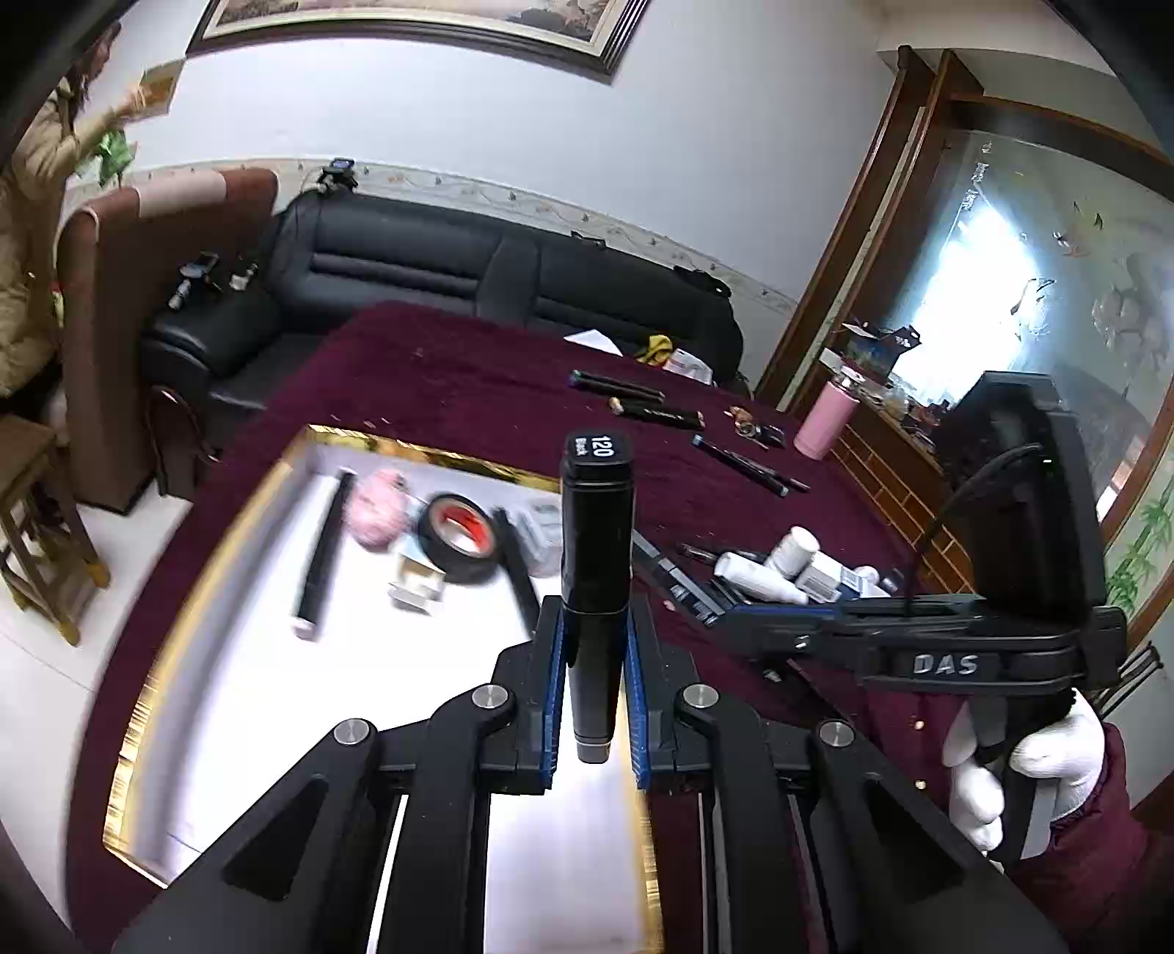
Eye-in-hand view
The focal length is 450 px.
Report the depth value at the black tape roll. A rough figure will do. about 11 in
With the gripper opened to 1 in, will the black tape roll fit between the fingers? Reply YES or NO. NO
